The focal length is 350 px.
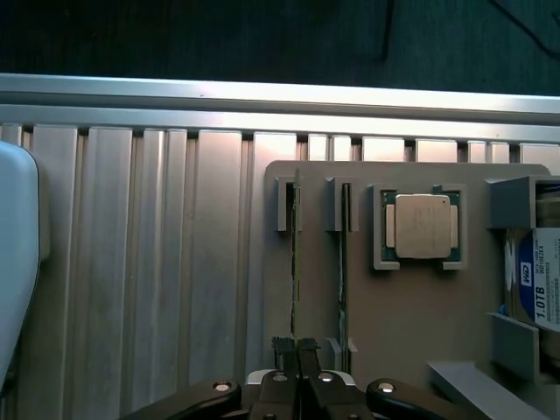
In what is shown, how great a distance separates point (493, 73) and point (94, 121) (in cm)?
131.8

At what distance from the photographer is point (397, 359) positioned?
0.784 ft

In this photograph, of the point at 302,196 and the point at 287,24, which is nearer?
the point at 302,196

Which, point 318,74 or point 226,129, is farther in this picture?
point 318,74

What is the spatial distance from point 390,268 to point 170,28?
1170 mm

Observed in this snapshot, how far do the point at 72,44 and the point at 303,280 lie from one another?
124.2 cm

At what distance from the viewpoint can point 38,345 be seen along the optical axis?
240 millimetres

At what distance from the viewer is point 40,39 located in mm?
1089

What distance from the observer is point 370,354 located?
0.238 metres

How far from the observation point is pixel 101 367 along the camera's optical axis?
0.240 m

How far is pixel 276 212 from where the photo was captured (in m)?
0.243

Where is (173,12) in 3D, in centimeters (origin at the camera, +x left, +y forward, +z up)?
(34.5, 111.4, 65.8)

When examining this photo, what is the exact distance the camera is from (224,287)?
245 mm

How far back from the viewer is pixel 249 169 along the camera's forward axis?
0.826 ft

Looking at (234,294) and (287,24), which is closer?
(234,294)

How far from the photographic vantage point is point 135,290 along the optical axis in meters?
0.244

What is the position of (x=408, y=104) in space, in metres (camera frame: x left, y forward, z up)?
(-0.096, 0.256, 0.082)

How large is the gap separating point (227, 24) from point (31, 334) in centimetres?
113.0

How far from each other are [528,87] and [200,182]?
4.440 feet

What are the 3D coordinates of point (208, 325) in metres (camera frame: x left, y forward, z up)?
(0.050, 0.243, -0.079)

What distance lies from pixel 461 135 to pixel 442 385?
177mm
